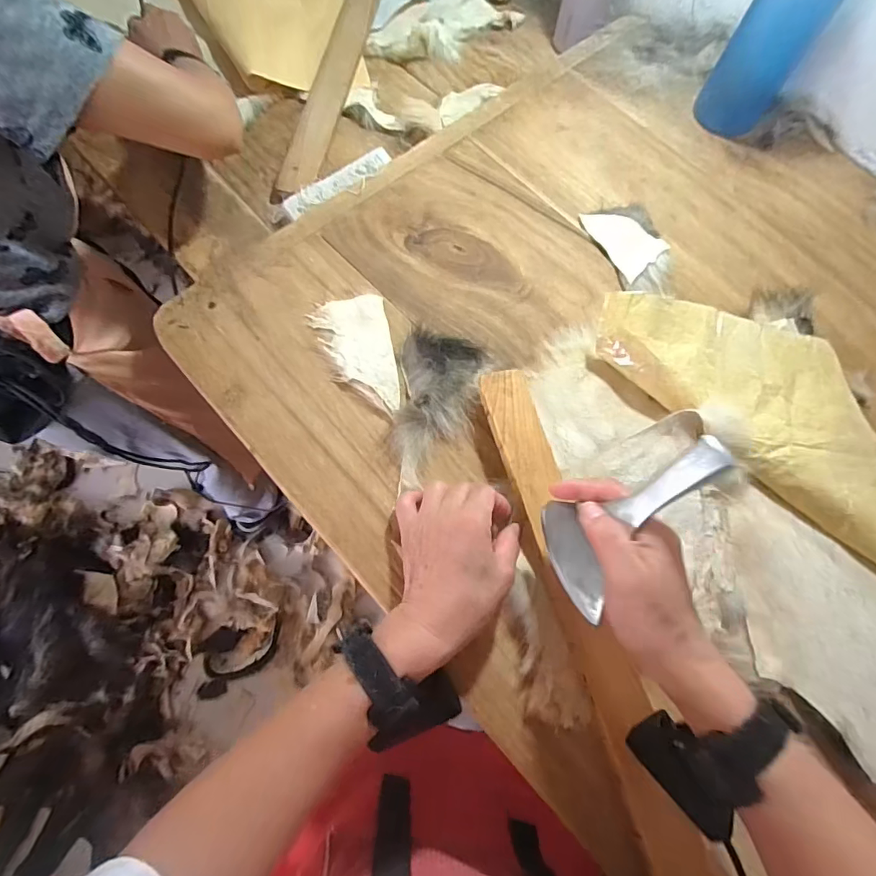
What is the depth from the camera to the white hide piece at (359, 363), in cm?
48.0
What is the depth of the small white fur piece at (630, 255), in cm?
53.9
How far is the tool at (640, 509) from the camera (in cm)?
32.8
